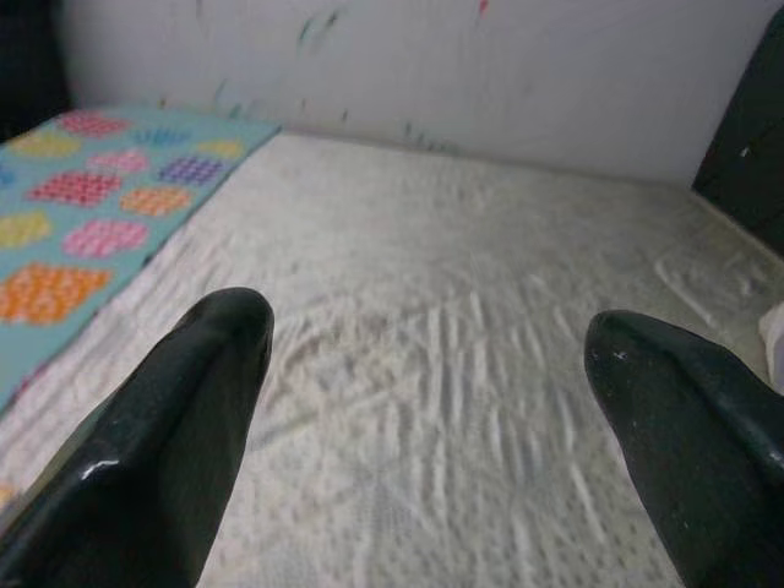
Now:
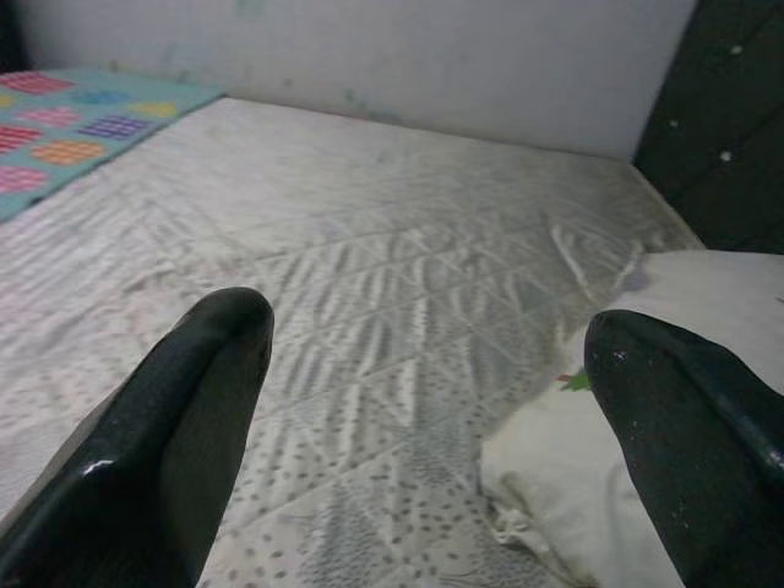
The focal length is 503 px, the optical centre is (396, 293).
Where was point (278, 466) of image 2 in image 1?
[539, 567]
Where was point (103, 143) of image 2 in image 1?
[185, 191]
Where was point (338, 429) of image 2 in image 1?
[576, 516]
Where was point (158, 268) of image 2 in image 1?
[306, 334]
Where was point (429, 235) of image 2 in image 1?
[550, 281]
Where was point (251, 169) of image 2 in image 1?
[343, 213]
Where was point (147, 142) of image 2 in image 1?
[227, 186]
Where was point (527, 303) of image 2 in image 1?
hidden
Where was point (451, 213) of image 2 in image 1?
[556, 254]
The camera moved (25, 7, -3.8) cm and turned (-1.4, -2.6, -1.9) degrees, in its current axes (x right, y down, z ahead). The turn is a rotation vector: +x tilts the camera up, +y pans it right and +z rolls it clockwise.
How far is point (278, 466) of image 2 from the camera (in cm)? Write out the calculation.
In image 1: (539, 567)
Lens distortion: small
With the camera's turn undone = (539, 567) rotated by (1.4, 2.6, 1.9) degrees = (553, 560)
Shift in x = 553 - 278 = 275 px
Pixels from centre = 553 - 396 = 157 px
Depth = (focal length * move right - pixels from centre * move ahead) / shift = (503 * 25 - 157 * (-3.8)) / 275 = (12575 - (-596.6)) / 275 = 13171.6 / 275 = 47.9 cm
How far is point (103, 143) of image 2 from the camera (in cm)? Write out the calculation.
In image 1: (185, 191)
Lens distortion: small
With the camera's turn undone = (185, 191) rotated by (1.4, 2.6, 1.9) degrees = (214, 174)
Shift in x = 214 - 103 = 111 px
Pixels from centre = 214 - 396 = -182 px
Depth = (focal length * move right - pixels from centre * move ahead) / shift = (503 * 25 - (-182) * (-3.8)) / 111 = (12575 - 691.6) / 111 = 11883.4 / 111 = 107.1 cm
